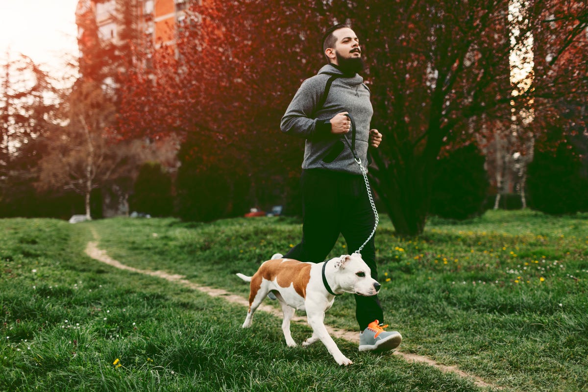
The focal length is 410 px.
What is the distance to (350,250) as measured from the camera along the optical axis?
3123mm

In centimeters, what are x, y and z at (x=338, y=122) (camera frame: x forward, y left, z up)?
(278, -30, 50)

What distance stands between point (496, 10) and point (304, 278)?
6.74 metres

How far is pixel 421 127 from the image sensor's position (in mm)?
9969

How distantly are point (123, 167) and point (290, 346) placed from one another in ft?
96.9

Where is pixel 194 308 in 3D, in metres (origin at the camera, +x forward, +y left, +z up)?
(4.48, 1.09, -1.24)

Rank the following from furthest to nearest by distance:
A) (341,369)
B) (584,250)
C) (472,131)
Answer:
(472,131) → (584,250) → (341,369)

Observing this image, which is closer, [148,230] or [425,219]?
[425,219]

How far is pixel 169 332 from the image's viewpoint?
297 cm

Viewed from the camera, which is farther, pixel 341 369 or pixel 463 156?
pixel 463 156

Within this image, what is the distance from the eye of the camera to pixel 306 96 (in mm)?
2973

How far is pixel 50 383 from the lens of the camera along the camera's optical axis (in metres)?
2.22

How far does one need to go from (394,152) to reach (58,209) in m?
30.1

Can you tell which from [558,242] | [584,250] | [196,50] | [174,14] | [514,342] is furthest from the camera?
[174,14]

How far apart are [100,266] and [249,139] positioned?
4115 mm

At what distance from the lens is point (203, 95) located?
10.9 m

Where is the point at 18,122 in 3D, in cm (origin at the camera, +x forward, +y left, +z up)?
(2989, 2015, 536)

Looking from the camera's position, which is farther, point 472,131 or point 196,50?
point 196,50

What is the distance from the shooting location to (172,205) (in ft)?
88.0

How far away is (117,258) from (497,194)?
84.6 feet

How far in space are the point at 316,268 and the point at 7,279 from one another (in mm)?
4058

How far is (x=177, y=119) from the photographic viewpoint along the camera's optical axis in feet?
38.1

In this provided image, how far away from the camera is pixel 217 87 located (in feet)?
33.3
